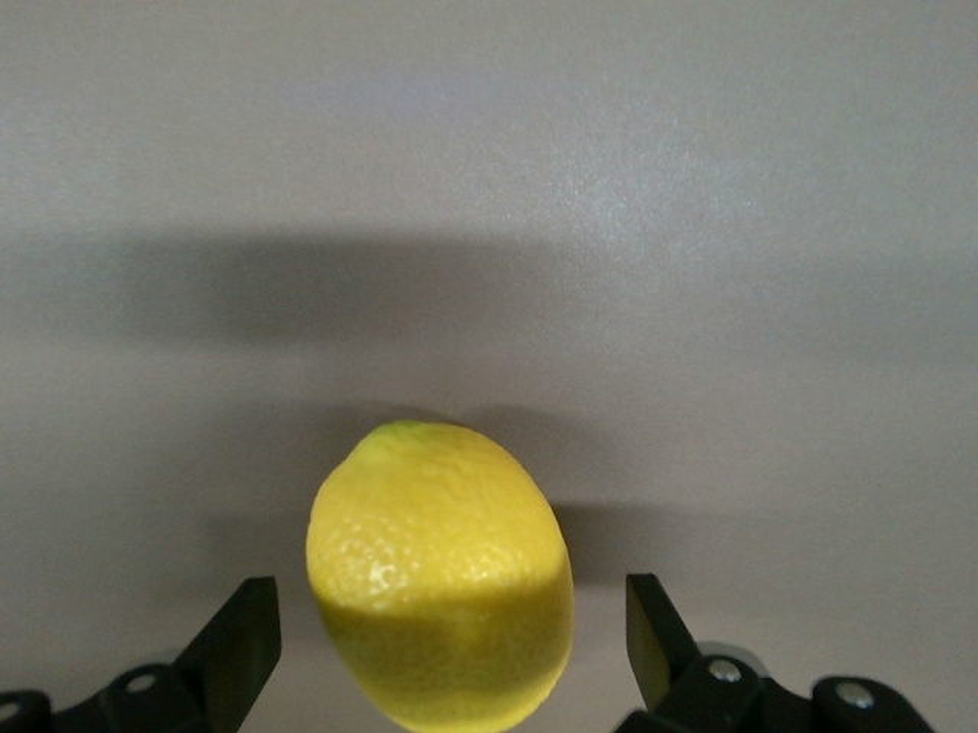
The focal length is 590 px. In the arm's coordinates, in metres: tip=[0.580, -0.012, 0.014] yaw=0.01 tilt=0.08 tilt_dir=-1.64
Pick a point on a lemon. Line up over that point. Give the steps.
Lemon: at (440, 574)
Where the gripper would land: (453, 583)
Error right in the picture ~ 0.000 m
Error up in the picture ~ 0.024 m
Picture right, in the arm's axes = (cos(yaw), sin(yaw)) = (cos(0.01), sin(0.01)) = (1.000, 0.010)
Picture up, in the arm's axes = (-sin(yaw), cos(yaw)) = (-0.010, 1.000)
Move = error right * picture right + error up * picture up = 0.000 * (1.000, 0.010) + 0.024 * (-0.010, 1.000) = (0.000, 0.024) m
Target = tip + move = (0.580, -0.012) + (0.000, 0.024) = (0.580, 0.012) m
Distance to move = sqrt(0.000**2 + 0.024**2) = 0.024 m
Lined up before moving (within 0.02 m)? 0.024 >= 0.02, so no
